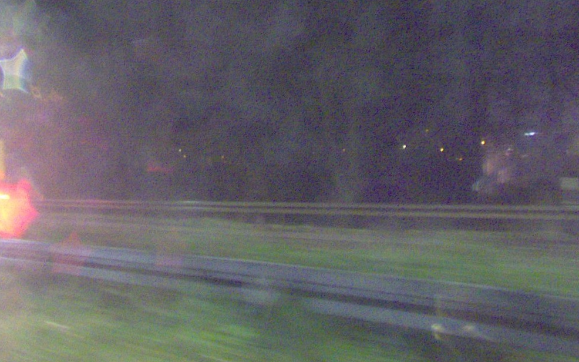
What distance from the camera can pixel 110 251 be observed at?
490cm

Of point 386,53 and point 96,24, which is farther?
point 386,53

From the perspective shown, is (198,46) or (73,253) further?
(73,253)

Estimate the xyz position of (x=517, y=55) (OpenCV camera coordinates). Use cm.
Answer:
(1303, -711, 3694)

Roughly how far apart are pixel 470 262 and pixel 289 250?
1542mm

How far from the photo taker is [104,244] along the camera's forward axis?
5572 millimetres

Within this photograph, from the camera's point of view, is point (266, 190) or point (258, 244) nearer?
point (258, 244)

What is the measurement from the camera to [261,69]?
62.1 ft

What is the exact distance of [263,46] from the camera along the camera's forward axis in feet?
7.99

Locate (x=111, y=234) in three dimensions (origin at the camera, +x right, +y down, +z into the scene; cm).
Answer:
(-173, 51, 552)

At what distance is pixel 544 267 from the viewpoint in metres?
3.31

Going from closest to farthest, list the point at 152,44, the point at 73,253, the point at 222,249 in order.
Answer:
1. the point at 152,44
2. the point at 222,249
3. the point at 73,253

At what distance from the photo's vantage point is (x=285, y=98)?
857 inches

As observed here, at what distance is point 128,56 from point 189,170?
22089 mm

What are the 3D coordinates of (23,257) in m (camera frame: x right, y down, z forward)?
(-2.77, 0.78, 5.78)

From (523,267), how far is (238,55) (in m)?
1.95

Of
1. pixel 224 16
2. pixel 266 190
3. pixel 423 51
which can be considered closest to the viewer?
pixel 224 16

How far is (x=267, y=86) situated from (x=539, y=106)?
18096 mm

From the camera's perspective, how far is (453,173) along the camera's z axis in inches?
1395

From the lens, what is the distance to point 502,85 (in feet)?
116

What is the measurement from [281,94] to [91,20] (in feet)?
64.7

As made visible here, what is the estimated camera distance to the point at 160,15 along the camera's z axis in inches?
84.5

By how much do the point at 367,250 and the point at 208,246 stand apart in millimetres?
1201
